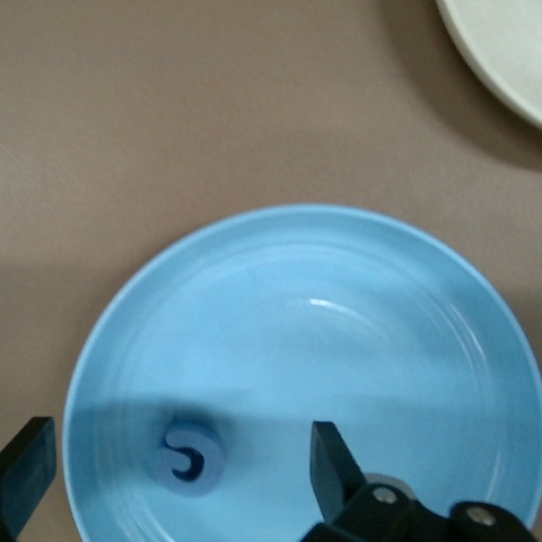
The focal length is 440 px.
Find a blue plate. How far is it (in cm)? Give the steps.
Location: (388, 340)
Endpoints: (68, 387), (534, 358)
Size in pixels = √((534 - 68)² + (387 - 358)²) = 467 px
Actual size ≈ 18.6 cm
Depth = focal length × actual size / size in pixels = 440 × 18.6 / 467 = 17.5 cm
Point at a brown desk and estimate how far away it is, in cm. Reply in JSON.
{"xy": [17, 169], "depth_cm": 19.3}
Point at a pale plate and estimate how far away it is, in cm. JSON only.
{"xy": [524, 58], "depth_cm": 18.7}
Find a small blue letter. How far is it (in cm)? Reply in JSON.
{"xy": [191, 455], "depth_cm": 19.4}
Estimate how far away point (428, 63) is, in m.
0.192
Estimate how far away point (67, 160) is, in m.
0.193
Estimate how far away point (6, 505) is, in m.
0.115
